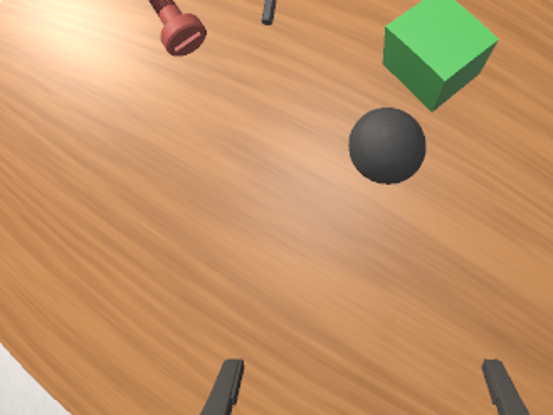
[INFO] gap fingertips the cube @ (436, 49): 7 inches
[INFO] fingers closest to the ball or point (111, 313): The ball
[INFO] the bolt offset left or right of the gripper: Left 4 inches
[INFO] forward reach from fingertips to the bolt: 7 inches
